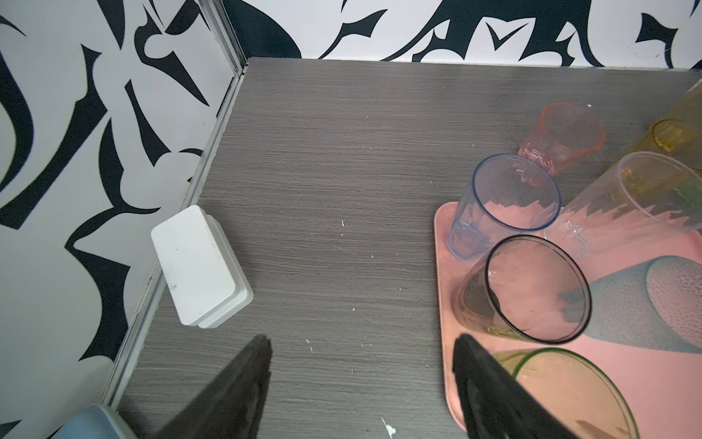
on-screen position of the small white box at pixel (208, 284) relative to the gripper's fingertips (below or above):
above
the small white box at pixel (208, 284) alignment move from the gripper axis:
left by 17.9cm, down by 11.9cm
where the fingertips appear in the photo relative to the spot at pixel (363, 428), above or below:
above
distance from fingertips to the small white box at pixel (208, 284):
27.2cm
